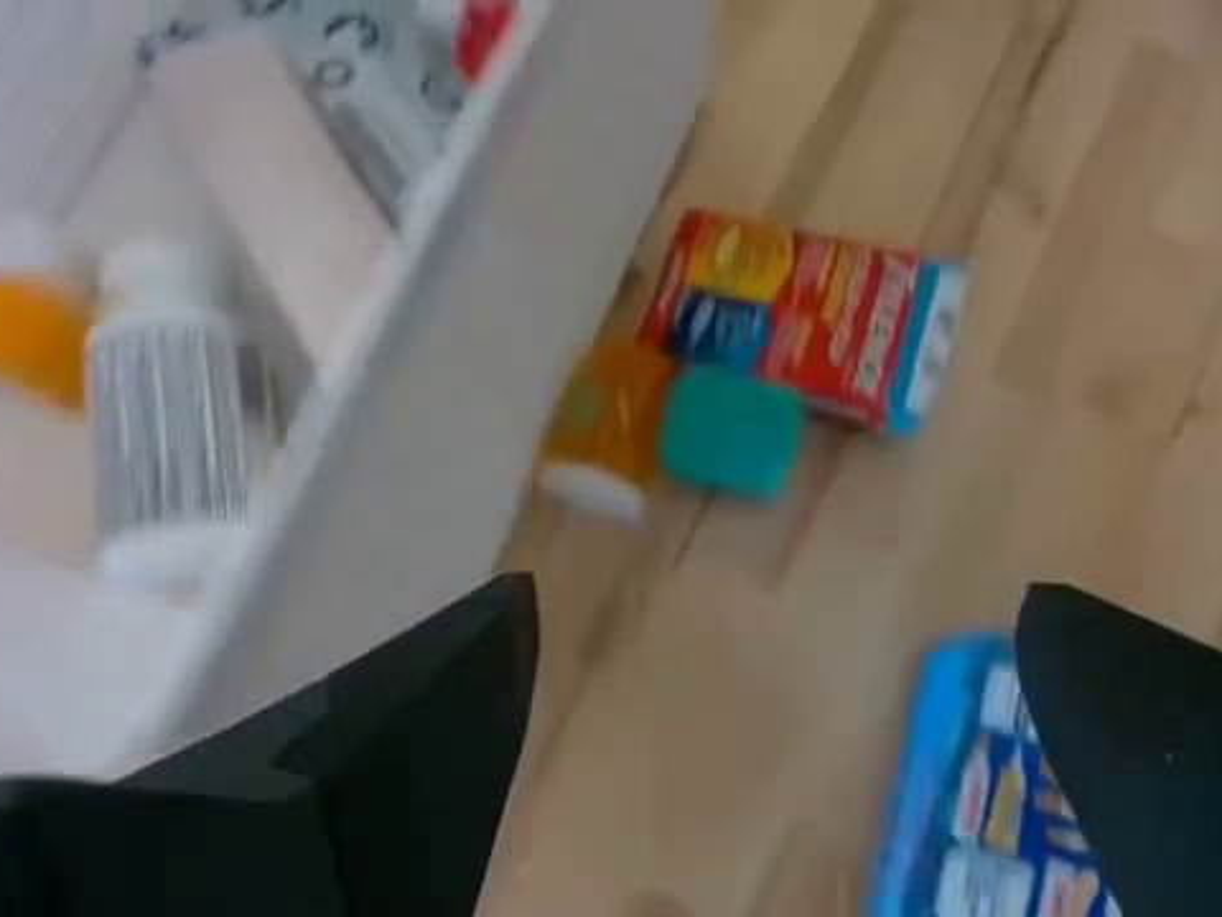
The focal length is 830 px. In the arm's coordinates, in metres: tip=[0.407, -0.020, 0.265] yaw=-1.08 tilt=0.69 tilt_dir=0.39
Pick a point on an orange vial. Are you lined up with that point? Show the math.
Orange vial: pixel (14, 337)
Going straight down, the gripper lands at: (682, 708)
Offset right in the image ≈ -0.251 m
Offset up in the image ≈ 0.127 m
Image right, in the arm's axes = (cos(yaw), sin(yaw)) = (cos(-1.08), sin(-1.08)) = (0.471, -0.882)
Image up, in the arm's axes = (-sin(yaw), cos(yaw)) = (0.882, 0.471)
Move = offset right · image right + offset up · image up = -0.251 · (0.471, -0.882) + 0.127 · (0.882, 0.471) = (-0.006, 0.281) m
New position = tip + move = (0.407, -0.020) + (-0.006, 0.281) = (0.401, 0.261) m
Distance to move = √((-0.006)² + 0.281²) = 0.281 m
Lined up (within 0.02 m)? 0.281 ≥ 0.02, so no
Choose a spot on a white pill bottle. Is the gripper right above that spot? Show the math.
White pill bottle: pixel (156, 406)
Going straight down, the gripper lands at: (682, 708)
Offset right in the image ≈ -0.188 m
Offset up in the image ≈ 0.097 m
Image right, in the arm's axes = (cos(yaw), sin(yaw)) = (cos(-1.08), sin(-1.08)) = (0.471, -0.882)
Image up, in the arm's axes = (-sin(yaw), cos(yaw)) = (0.882, 0.471)
Move = offset right · image right + offset up · image up = -0.188 · (0.471, -0.882) + 0.097 · (0.882, 0.471) = (-0.003, 0.212) m
New position = tip + move = (0.407, -0.020) + (-0.003, 0.212) = (0.404, 0.192) m
Distance to move = √((-0.003)² + 0.212²) = 0.212 m
Lined up (within 0.02 m)? 0.212 ≥ 0.02, so no
